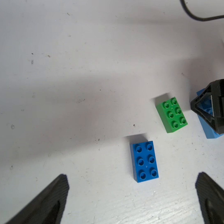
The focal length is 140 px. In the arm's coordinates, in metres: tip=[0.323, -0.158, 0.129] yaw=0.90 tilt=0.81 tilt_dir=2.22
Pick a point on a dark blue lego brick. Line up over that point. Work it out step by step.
Dark blue lego brick: pixel (144, 161)
Spot straight below the gripper: (110, 162)
Error right in the picture ≈ 0.046 m
Error up in the picture ≈ 0.002 m
Picture right, in the arm's axes = (cos(yaw), sin(yaw)) = (cos(0.90), sin(0.90)) = (0.622, 0.783)
Picture up, in the arm's axes = (-sin(yaw), cos(yaw)) = (-0.783, 0.622)
Move = error right × picture right + error up × picture up = 0.046 × (0.622, 0.783) + 0.002 × (-0.783, 0.622) = (0.027, 0.037) m
Goal = tip + move = (0.323, -0.158) + (0.027, 0.037) = (0.350, -0.121) m
Length of the move = √(0.027² + 0.037²) = 0.046 m
Lined up to begin with (within 0.02 m)? 0.046 ≥ 0.02, so no
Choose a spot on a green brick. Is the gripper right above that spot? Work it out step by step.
Green brick: pixel (171, 114)
Spot straight below the gripper: (110, 162)
Error right in the picture ≈ 0.094 m
Error up in the picture ≈ 0.067 m
Picture right, in the arm's axes = (cos(yaw), sin(yaw)) = (cos(0.90), sin(0.90)) = (0.622, 0.783)
Picture up, in the arm's axes = (-sin(yaw), cos(yaw)) = (-0.783, 0.622)
Move = error right × picture right + error up × picture up = 0.094 × (0.622, 0.783) + 0.067 × (-0.783, 0.622) = (0.006, 0.115) m
Goal = tip + move = (0.323, -0.158) + (0.006, 0.115) = (0.329, -0.043) m
Length of the move = √(0.006² + 0.115²) = 0.115 m
Lined up (within 0.02 m)? 0.115 ≥ 0.02, so no
